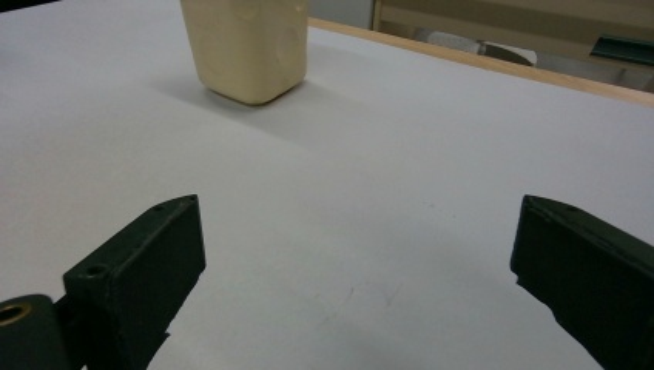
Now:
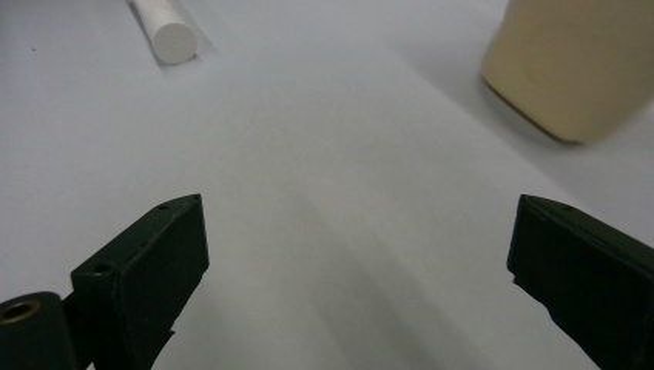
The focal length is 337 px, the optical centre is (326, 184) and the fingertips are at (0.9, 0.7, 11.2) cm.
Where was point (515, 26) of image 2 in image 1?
[194, 43]
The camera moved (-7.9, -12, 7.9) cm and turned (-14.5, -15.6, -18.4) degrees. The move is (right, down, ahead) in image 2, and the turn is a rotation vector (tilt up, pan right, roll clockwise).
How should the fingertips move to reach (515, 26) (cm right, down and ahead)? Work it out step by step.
In image 1: (194, 43)
Lens distortion: small
Corrected for the turn = (194, 43) rotated by (14.5, 15.6, 18.4) degrees = (348, -85)
Shift in x = 348 - 515 = -167 px
Pixels from centre = 348 - 326 = 22 px
Depth = (focal length · move right - pixels from centre · move ahead) / shift = (337 · (-7.9) - 22 · 7.9) / (-167) = (-2662.3 - 173.8) / (-167) = -2836.1 / (-167) = 17.0 cm
Right of the camera = (x - centre x) · depth / focal length = (515 - 326) · 17.0 / 337 = 9.5 cm
Down from the camera = (y - centre y) · depth / focal length = (26 - 184) · 17.0 / 337 = -8.0 cm
Offset = (right, down, depth) - fingertips = (9.5, -8.0, 17.0) - (0.9, 0.7, 11.2) = (8.6, -8.7, 5.8) cm
Would closing now pinch that exact spot? no
